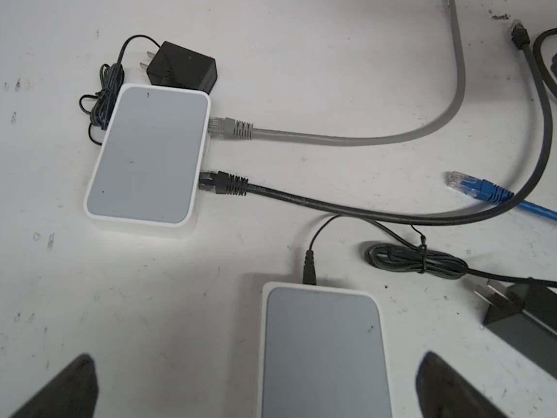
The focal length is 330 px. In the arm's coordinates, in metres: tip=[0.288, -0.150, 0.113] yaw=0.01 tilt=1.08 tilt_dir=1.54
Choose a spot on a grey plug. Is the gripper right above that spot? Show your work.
Grey plug: at (228, 129)
Spot straight below the gripper: (235, 397)
Gap right in the picture ~ -0.010 m
Gap up in the picture ~ 0.176 m
Picture right, in the arm's axes = (cos(yaw), sin(yaw)) = (cos(0.01), sin(0.01)) = (1.000, 0.010)
Picture up, in the arm's axes = (-sin(yaw), cos(yaw)) = (-0.010, 1.000)
Move = gap right * picture right + gap up * picture up = -0.010 * (1.000, 0.010) + 0.176 * (-0.010, 1.000) = (-0.012, 0.176) m
Target = tip + move = (0.288, -0.150) + (-0.012, 0.176) = (0.276, 0.026) m
Distance to move = sqrt((-0.012)**2 + 0.176**2) = 0.176 m
Lined up (within 0.02 m)? 0.176 >= 0.02, so no
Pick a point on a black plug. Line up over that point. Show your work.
Black plug: at (223, 183)
Spot straight below the gripper: (235, 397)
Gap right in the picture ~ -0.012 m
Gap up in the picture ~ 0.123 m
Picture right, in the arm's axes = (cos(yaw), sin(yaw)) = (cos(0.01), sin(0.01)) = (1.000, 0.010)
Picture up, in the arm's axes = (-sin(yaw), cos(yaw)) = (-0.010, 1.000)
Move = gap right * picture right + gap up * picture up = -0.012 * (1.000, 0.010) + 0.123 * (-0.010, 1.000) = (-0.013, 0.123) m
Target = tip + move = (0.288, -0.150) + (-0.013, 0.123) = (0.275, -0.027) m
Distance to move = sqrt((-0.013)**2 + 0.123**2) = 0.124 m
Lined up already (within 0.02 m)? 0.124 >= 0.02, so no
